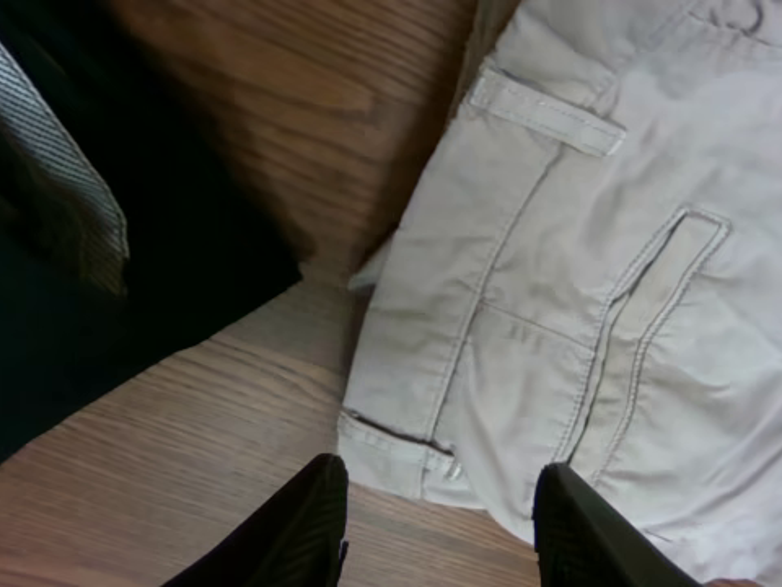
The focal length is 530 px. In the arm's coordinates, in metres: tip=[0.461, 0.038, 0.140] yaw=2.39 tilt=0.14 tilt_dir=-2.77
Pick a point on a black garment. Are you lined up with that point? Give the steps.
Black garment: at (36, 341)
Where the gripper would land: (425, 292)
Offset right in the image ≈ -0.131 m
Offset up in the image ≈ -0.010 m
Image right, in the arm's axes = (cos(yaw), sin(yaw)) = (cos(2.39), sin(2.39)) = (-0.731, 0.683)
Image up, in the arm's axes = (-sin(yaw), cos(yaw)) = (-0.683, -0.731)
Move = offset right × image right + offset up × image up = -0.131 × (-0.731, 0.683) + (-0.010) × (-0.683, -0.731) = (0.103, -0.082) m
Goal = tip + move = (0.461, 0.038) + (0.103, -0.082) = (0.564, -0.044) m
Length of the move = √(0.103² + (-0.082)²) = 0.132 m
Lined up (within 0.02 m)? 0.132 ≥ 0.02, so no
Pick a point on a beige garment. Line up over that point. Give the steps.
Beige garment: at (665, 315)
Where the gripper would land: (425, 292)
Offset right in the image ≈ 0.095 m
Offset up in the image ≈ -0.011 m
Image right, in the arm's axes = (cos(yaw), sin(yaw)) = (cos(2.39), sin(2.39)) = (-0.731, 0.683)
Image up, in the arm's axes = (-sin(yaw), cos(yaw)) = (-0.683, -0.731)
Move = offset right × image right + offset up × image up = 0.095 × (-0.731, 0.683) + (-0.011) × (-0.683, -0.731) = (-0.062, 0.073) m
Goal = tip + move = (0.461, 0.038) + (-0.062, 0.073) = (0.399, 0.111) m
Length of the move = √((-0.062)² + 0.073²) = 0.096 m
Already lined up (within 0.02 m)? 0.096 ≥ 0.02, so no
